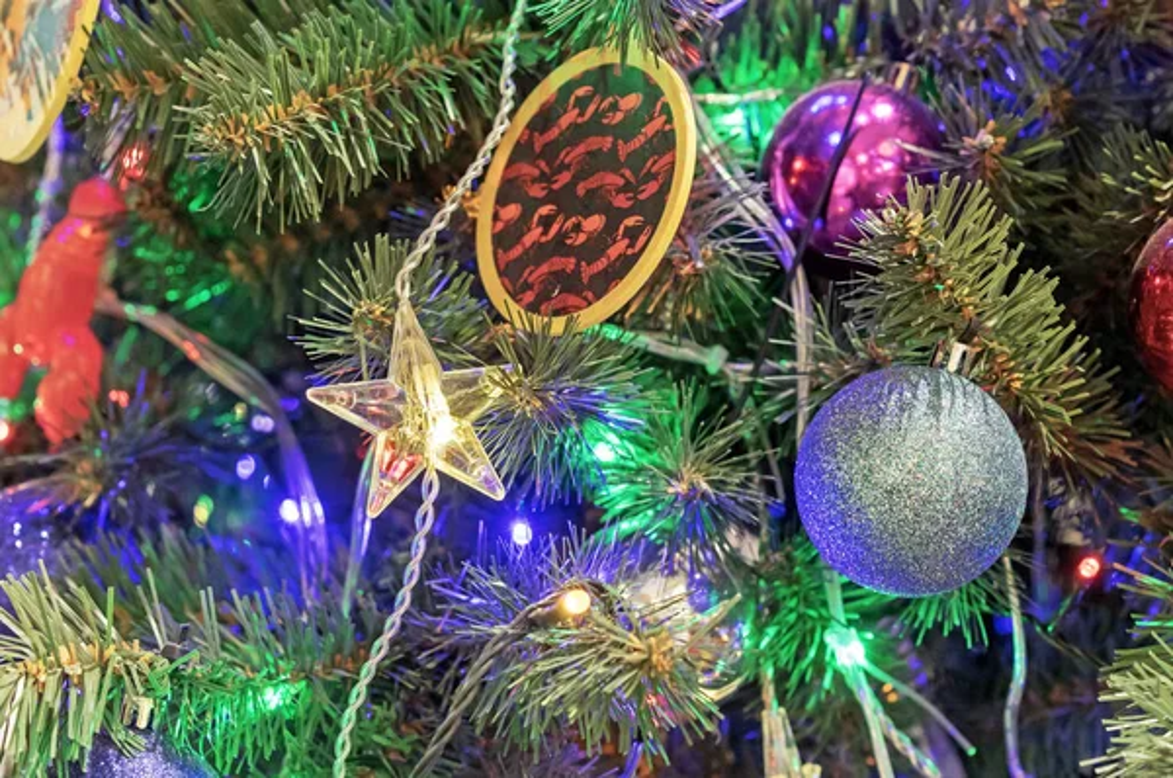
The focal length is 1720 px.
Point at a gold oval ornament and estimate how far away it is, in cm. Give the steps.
Location: (585, 190)
Edges: (522, 325), (648, 59)
Apparent size = √((648 − 522)² + (325 − 59)²) = 294 px
Physical size ≈ 8.6 cm
Depth = focal length × physical size ÷ apparent size = 1720 × 8.6 ÷ 294 = 50.3 cm
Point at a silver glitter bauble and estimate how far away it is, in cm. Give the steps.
Location: (912, 481)
Edges: (796, 485), (1025, 477)
Apparent size = √((1025 − 796)² + (485 − 477)²) = 229 px
Physical size ≈ 5.8 cm
Depth = focal length × physical size ÷ apparent size = 1720 × 5.8 ÷ 229 = 43.6 cm
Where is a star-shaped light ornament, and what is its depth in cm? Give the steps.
Location: (419, 417)
Edges: (395, 311), (495, 499)
Apparent size = √((495 − 395)² + (499 − 311)²) = 213 px
Physical size ≈ 5.8 cm
Depth = focal length × physical size ÷ apparent size = 1720 × 5.8 ÷ 213 = 46.8 cm
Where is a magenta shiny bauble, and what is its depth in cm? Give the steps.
Location: (859, 163)
Edges: (775, 204), (923, 106)
Apparent size = √((923 − 775)² + (204 − 106)²) = 178 px
Physical size ≈ 5.4 cm
Depth = focal length × physical size ÷ apparent size = 1720 × 5.4 ÷ 178 = 52.2 cm
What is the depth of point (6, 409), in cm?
63.4
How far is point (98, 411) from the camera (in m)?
0.609
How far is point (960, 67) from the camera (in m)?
0.555
